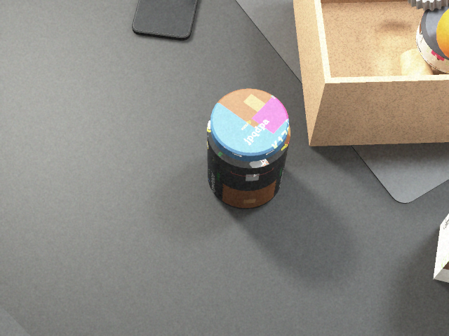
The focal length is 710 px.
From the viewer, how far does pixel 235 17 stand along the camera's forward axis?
0.84 m

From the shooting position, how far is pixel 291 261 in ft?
2.30

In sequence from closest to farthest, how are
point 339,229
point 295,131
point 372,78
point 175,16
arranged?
point 372,78
point 339,229
point 295,131
point 175,16

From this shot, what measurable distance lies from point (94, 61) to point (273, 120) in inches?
10.60

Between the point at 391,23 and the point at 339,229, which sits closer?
the point at 339,229

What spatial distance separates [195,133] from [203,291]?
17.8cm

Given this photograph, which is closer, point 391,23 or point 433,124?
point 433,124

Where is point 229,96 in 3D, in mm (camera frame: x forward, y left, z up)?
(652, -5, 66)

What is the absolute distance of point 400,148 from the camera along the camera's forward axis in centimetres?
76.1

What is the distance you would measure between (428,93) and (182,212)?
27.0 cm

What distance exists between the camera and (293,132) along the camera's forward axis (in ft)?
2.53

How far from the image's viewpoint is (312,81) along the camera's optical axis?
726mm

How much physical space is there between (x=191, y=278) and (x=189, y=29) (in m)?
0.30

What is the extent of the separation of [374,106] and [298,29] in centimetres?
16.8

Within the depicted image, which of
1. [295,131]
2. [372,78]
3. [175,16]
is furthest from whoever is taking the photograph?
[175,16]

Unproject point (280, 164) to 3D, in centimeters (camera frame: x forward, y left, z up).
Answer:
(66.5, -5.2, 0.3)

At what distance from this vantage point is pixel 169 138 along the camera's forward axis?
2.507 ft

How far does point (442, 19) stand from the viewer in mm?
701

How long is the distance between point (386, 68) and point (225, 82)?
18.5 centimetres

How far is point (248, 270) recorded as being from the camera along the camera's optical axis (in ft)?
2.29

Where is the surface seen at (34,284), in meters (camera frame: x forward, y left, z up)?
(0.687, 0.184, -0.113)

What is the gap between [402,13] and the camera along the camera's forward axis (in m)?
0.84

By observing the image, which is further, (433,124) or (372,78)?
(433,124)
